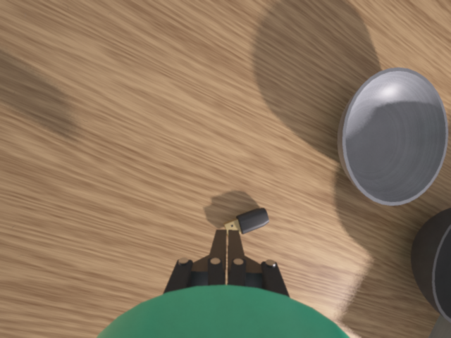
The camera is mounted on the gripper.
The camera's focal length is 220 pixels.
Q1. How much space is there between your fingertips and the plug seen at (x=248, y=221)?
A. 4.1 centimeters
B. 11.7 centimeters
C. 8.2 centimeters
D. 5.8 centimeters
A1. A.

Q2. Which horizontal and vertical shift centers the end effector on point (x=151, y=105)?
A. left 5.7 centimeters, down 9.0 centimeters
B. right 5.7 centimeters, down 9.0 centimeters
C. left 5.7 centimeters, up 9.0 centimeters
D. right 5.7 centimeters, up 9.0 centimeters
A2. C.

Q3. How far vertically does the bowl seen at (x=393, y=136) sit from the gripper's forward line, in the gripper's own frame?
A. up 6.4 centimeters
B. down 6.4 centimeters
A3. A.

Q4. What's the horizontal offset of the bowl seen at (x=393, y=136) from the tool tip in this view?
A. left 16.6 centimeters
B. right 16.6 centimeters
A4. B.

